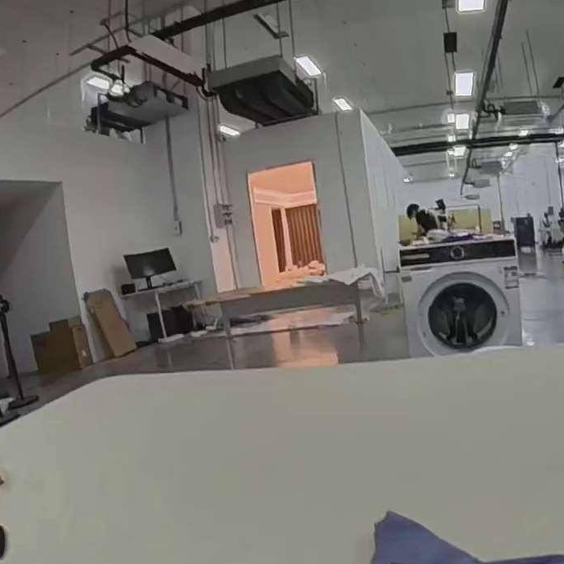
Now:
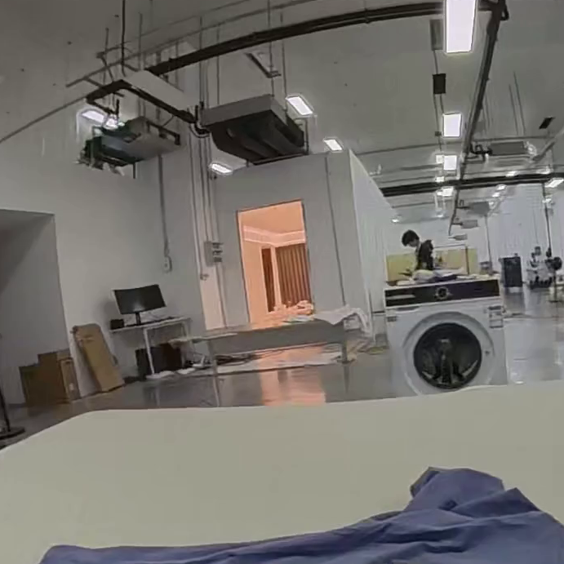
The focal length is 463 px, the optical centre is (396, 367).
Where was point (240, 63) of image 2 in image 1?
[247, 24]
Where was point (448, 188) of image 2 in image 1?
[460, 148]
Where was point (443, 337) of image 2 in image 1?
[458, 297]
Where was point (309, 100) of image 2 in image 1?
[318, 60]
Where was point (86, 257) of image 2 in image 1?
[95, 223]
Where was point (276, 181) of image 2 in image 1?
[286, 142]
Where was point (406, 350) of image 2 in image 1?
[421, 310]
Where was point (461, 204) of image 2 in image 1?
[473, 163]
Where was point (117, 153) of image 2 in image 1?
[124, 119]
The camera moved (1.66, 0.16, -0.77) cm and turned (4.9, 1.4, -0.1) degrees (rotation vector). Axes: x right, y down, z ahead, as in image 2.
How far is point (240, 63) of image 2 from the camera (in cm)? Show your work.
Same point in image 1: (247, 24)
Lens distortion: too large to triangulate
Estimated depth ~ 697.1 cm
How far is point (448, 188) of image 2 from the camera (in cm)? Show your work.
Same point in image 1: (460, 148)
Lens distortion: too large to triangulate
Estimated depth ~ 849.8 cm
